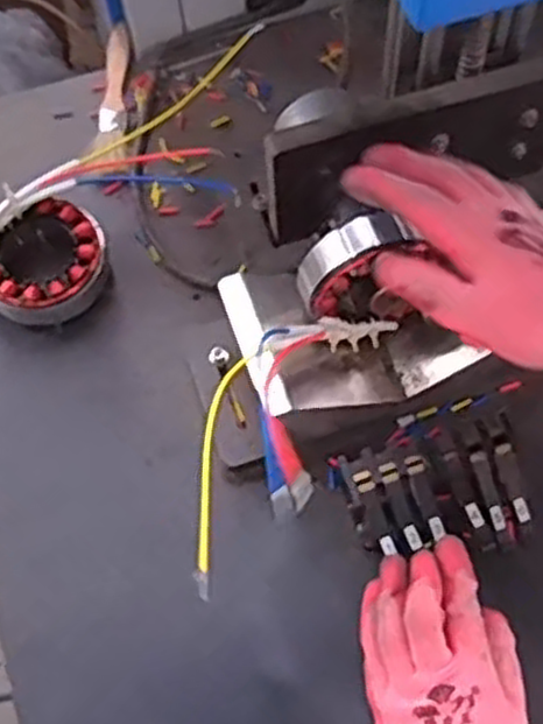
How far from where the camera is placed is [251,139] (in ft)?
2.273

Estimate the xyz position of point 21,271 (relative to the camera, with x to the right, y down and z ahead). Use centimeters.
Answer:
(-17.6, -6.2, 63.4)

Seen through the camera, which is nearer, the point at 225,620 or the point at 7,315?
the point at 225,620

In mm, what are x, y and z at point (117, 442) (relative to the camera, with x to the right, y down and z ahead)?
(-102, 54, 580)

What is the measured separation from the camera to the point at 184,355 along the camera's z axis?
1.997ft

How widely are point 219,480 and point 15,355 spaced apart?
0.554ft

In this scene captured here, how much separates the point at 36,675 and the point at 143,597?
77 millimetres

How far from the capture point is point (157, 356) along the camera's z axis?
611 mm

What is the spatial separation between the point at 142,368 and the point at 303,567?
17.6cm

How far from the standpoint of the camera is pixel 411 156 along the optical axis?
0.470 meters

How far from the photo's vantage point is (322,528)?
55.4cm

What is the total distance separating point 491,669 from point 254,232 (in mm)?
339

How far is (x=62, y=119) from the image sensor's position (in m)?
0.707

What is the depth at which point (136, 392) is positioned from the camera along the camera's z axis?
1.961 feet

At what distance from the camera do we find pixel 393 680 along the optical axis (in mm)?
473

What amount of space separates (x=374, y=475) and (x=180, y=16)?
0.402 m

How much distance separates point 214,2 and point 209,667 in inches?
19.67

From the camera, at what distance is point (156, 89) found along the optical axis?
0.707 metres

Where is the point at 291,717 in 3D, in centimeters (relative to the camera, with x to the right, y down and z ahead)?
(1.2, 20.8, 49.6)
